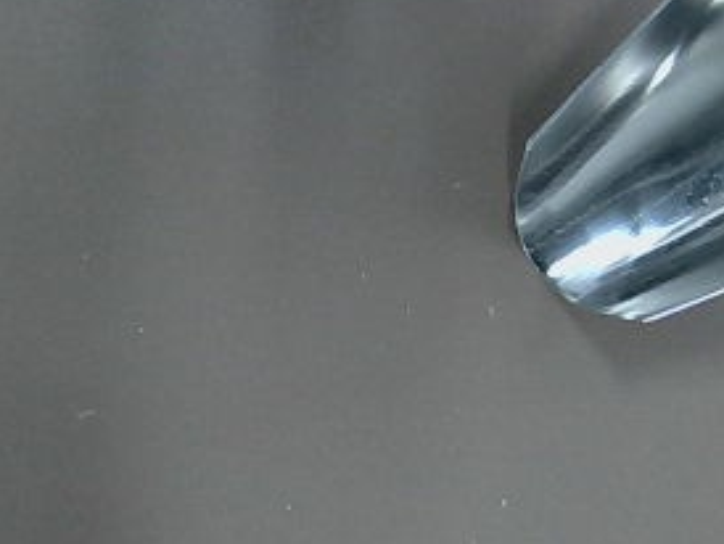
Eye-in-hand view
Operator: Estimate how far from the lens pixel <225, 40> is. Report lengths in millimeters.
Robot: It's about 405 mm away.
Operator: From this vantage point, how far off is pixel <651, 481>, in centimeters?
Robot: 39.6 cm.
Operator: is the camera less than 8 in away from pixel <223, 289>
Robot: No
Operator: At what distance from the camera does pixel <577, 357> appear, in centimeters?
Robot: 40.0 cm or so.
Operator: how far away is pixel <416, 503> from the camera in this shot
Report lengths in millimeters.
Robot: Maybe 390 mm.
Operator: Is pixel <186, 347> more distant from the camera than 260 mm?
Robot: Yes
